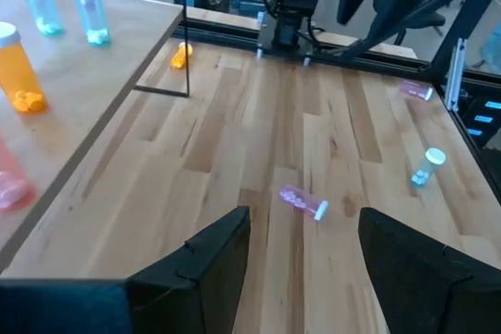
Query: Should the photographer's focus distance for the pink bottle @ x=292, y=195 be set farther or nearer compared with that for the small orange plastic medicine bottle @ x=6, y=58?
A: nearer B: farther
Result: B
Query: To keep clear of the small orange plastic medicine bottle @ x=6, y=58, which way should the gripper head, left or right, from the camera's view?
A: left B: right
Result: B
Query: If the small orange plastic medicine bottle @ x=6, y=58 slides right in the image, does the sideways gap between it and the pink bottle @ x=292, y=195 get smaller?
A: yes B: no
Result: A
